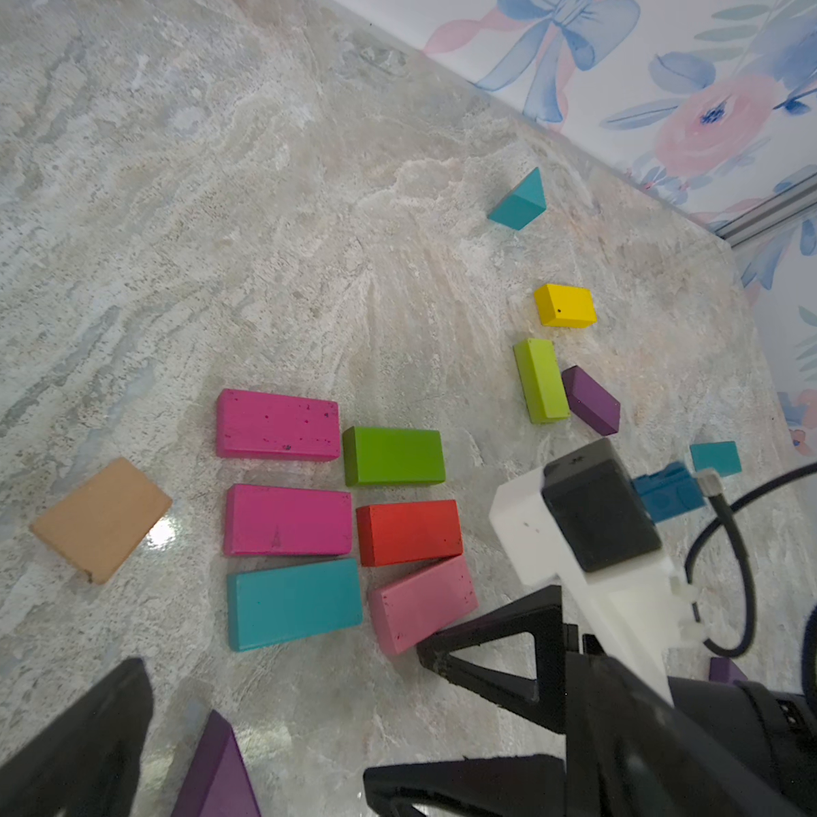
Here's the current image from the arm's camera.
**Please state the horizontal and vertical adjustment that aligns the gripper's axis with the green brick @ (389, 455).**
0.9 cm right, 4.5 cm down

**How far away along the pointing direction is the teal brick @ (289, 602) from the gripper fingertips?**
8.6 cm

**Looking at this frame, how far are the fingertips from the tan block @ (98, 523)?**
12.1 cm

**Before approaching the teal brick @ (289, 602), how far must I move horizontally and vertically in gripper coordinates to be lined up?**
3.7 cm left, 7.5 cm down

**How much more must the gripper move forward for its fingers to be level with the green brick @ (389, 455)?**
15.5 cm

